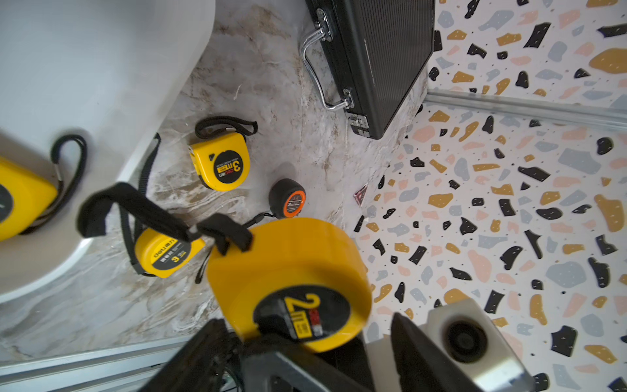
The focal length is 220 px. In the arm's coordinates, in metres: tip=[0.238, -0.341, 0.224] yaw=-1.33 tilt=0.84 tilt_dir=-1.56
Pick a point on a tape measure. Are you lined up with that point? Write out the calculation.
Tape measure: at (220, 159)
Where the gripper would land, going straight down: (310, 328)
Offset right in the picture ≈ 0.060 m (as if seen from straight overhead; perspective puts the point's pixel left of the landing spot)
Offset up in the picture ≈ -0.007 m (as if seen from straight overhead; perspective puts the point's pixel above the landing spot)
Picture right, in the arm's axes = (cos(yaw), sin(yaw)) = (cos(-1.33), sin(-1.33)) = (0.238, -0.971)
Picture up, in the arm's axes = (-sin(yaw), cos(yaw)) = (0.971, 0.238)
Move = offset right · picture right + offset up · picture up = 0.060 · (0.238, -0.971) + (-0.007) · (0.971, 0.238) = (0.007, -0.060) m
Goal = tip + move = (0.238, -0.341) + (0.007, -0.060) = (0.245, -0.401) m
Length of the move = √(0.007² + (-0.060)²) = 0.060 m
Lined up (within 0.02 m)? 0.060 ≥ 0.02, so no
